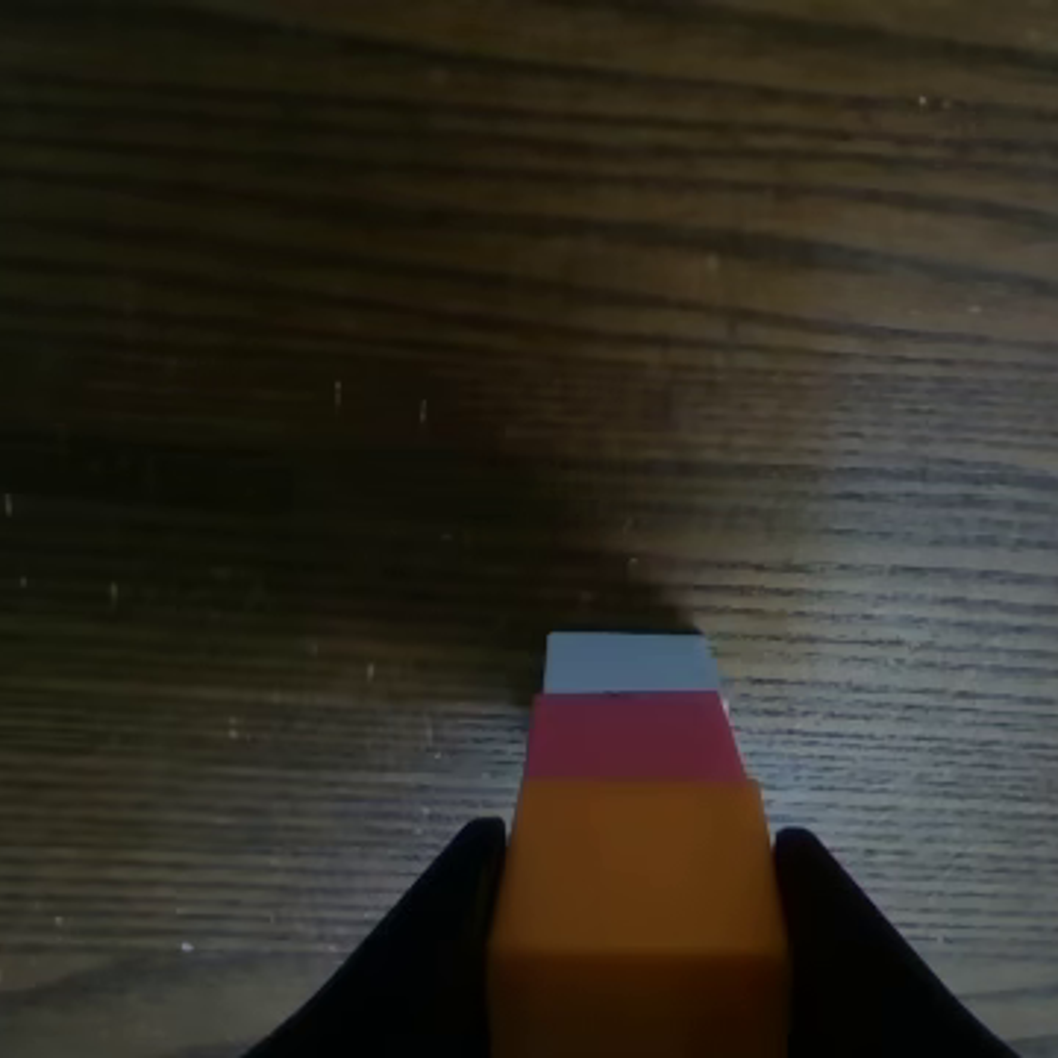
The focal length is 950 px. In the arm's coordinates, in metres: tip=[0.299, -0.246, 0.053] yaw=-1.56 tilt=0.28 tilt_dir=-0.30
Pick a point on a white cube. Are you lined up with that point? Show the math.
White cube: pixel (624, 662)
Where the gripper would land: (630, 882)
Gap right in the image ≈ 0.003 m
Gap up in the image ≈ 0.006 m
Image right, in the arm's axes = (cos(yaw), sin(yaw)) = (cos(-1.56), sin(-1.56)) = (0.011, -1.000)
Image up, in the arm's axes = (-sin(yaw), cos(yaw)) = (1.000, 0.011)
Move = gap right · image right + gap up · image up = 0.003 · (0.011, -1.000) + 0.006 · (1.000, 0.011) = (0.006, -0.003) m
Goal = tip + move = (0.299, -0.246) + (0.006, -0.003) = (0.305, -0.249) m
Distance to move = √(0.006² + (-0.003)²) = 0.007 m
Lined up (within 0.02 m)? 0.007 < 0.02, so yes
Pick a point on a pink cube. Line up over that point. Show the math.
Pink cube: pixel (639, 739)
Where the gripper would land: (630, 882)
Gap right in the image ≈ 0.003 m
Gap up in the image ≈ 0.005 m
Image right, in the arm's axes = (cos(yaw), sin(yaw)) = (cos(-1.56), sin(-1.56)) = (0.011, -1.000)
Image up, in the arm's axes = (-sin(yaw), cos(yaw)) = (1.000, 0.011)
Move = gap right · image right + gap up · image up = 0.003 · (0.011, -1.000) + 0.005 · (1.000, 0.011) = (0.005, -0.003) m
Goal = tip + move = (0.299, -0.246) + (0.005, -0.003) = (0.304, -0.249) m
Distance to move = √(0.005² + (-0.003)²) = 0.006 m
Lined up before moving (within 0.02 m)? 0.006 < 0.02, so yes
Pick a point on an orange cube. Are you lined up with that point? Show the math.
Orange cube: pixel (624, 865)
Where the gripper would land: (630, 882)
Gap right in the image ≈ -0.001 m
Gap up in the image ≈ 0.006 m
Image right, in the arm's axes = (cos(yaw), sin(yaw)) = (cos(-1.56), sin(-1.56)) = (0.011, -1.000)
Image up, in the arm's axes = (-sin(yaw), cos(yaw)) = (1.000, 0.011)
Move = gap right · image right + gap up · image up = -0.001 · (0.011, -1.000) + 0.006 · (1.000, 0.011) = (0.006, 0.001) m
Goal = tip + move = (0.299, -0.246) + (0.006, 0.001) = (0.305, -0.245) m
Distance to move = √(0.006² + 0.001²) = 0.006 m
Lined up (within 0.02 m)? 0.006 < 0.02, so yes
